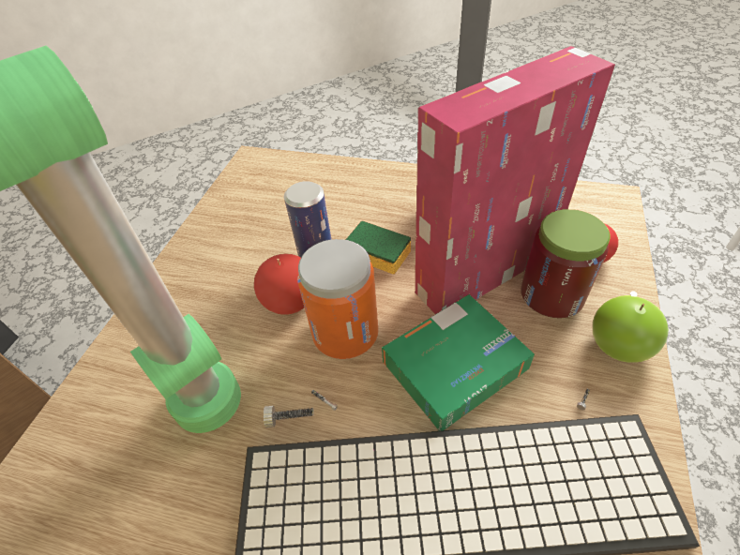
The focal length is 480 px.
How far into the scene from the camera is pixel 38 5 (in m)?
1.964

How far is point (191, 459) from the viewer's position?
0.533 metres

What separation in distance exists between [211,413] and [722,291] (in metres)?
1.779

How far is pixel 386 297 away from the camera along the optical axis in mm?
671

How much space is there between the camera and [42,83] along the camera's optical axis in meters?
0.259

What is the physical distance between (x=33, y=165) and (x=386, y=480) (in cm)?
40.7

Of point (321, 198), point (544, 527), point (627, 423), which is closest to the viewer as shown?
point (544, 527)

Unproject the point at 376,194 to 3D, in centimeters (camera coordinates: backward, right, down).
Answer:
(-82.4, 1.1, -14.4)

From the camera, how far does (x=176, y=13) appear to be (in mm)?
2229

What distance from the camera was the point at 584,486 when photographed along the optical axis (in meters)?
0.474

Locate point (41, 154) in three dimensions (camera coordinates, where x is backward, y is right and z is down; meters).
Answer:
(-0.270, -0.187, -0.070)

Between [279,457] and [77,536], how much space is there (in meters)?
0.215

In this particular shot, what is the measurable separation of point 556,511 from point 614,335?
0.206 m

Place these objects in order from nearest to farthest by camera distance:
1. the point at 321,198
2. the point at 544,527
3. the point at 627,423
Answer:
the point at 544,527 → the point at 627,423 → the point at 321,198

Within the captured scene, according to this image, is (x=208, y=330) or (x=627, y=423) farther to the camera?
(x=208, y=330)

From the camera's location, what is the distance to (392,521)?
0.463 meters

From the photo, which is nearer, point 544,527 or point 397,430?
point 544,527

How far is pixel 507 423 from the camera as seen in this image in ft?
1.769

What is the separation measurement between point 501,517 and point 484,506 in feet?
0.059

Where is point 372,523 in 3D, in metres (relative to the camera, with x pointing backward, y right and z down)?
(-0.463, 0.003, 0.239)

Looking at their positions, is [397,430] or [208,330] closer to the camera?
[397,430]

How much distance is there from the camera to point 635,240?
716 millimetres

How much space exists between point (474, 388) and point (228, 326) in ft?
1.111
